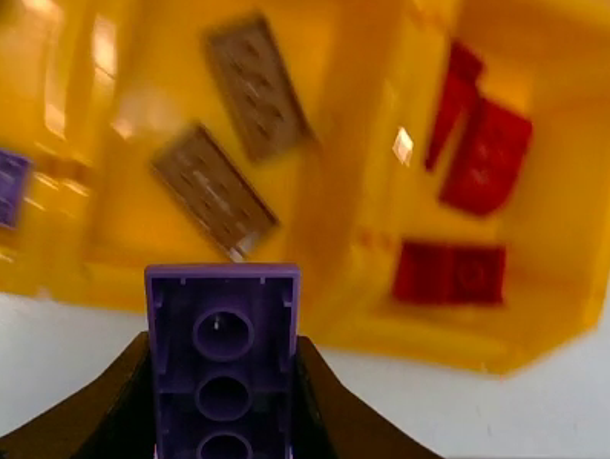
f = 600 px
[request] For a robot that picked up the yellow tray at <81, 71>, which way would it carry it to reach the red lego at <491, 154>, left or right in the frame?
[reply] right
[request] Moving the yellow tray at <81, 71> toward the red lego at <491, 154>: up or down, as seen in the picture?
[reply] down
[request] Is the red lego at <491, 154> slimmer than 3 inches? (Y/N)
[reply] Y
